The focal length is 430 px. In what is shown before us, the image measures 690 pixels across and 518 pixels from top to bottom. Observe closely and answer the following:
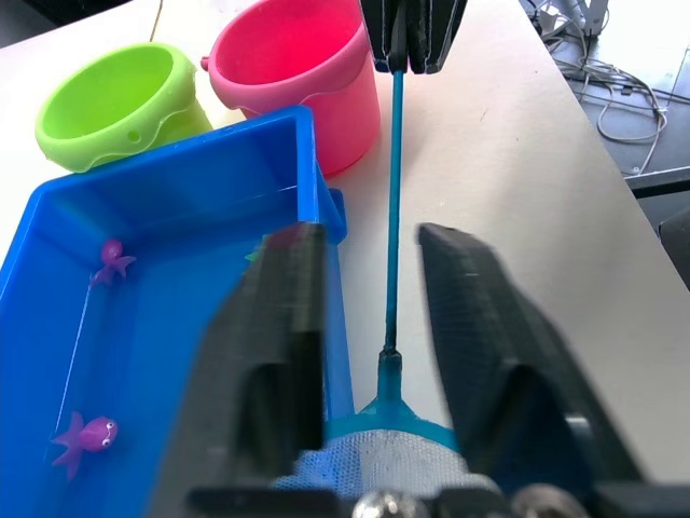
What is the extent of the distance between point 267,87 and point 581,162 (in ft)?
0.661

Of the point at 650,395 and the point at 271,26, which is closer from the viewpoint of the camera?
the point at 650,395

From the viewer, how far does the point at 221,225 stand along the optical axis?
0.309 metres

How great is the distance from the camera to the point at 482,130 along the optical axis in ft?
0.987

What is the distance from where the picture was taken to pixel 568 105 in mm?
291

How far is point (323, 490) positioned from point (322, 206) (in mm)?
210

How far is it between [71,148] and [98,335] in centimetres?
12.3

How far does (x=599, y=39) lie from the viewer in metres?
1.106

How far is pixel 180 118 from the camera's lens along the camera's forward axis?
0.921 feet

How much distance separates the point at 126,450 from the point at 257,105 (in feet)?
0.704

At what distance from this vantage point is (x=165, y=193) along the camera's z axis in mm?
293

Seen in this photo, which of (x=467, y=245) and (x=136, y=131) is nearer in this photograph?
(x=467, y=245)

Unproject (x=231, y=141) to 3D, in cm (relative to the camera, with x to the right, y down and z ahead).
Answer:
(-6.8, -7.1, 26.3)

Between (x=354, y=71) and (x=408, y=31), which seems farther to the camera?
(x=354, y=71)

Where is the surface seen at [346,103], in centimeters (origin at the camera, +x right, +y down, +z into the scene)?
(0.5, -10.0, 27.8)

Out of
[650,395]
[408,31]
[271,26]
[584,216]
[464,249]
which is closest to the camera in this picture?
[464,249]

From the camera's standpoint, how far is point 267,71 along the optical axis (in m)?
0.314

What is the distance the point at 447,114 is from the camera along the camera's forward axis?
0.318m

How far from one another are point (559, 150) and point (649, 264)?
95 millimetres

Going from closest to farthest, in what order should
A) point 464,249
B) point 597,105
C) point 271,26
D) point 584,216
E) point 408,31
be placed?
point 464,249
point 408,31
point 584,216
point 271,26
point 597,105

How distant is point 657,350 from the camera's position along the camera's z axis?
0.196 meters

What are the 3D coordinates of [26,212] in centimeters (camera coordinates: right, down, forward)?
(-19.9, -2.7, 26.5)

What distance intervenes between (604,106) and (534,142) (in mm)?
932
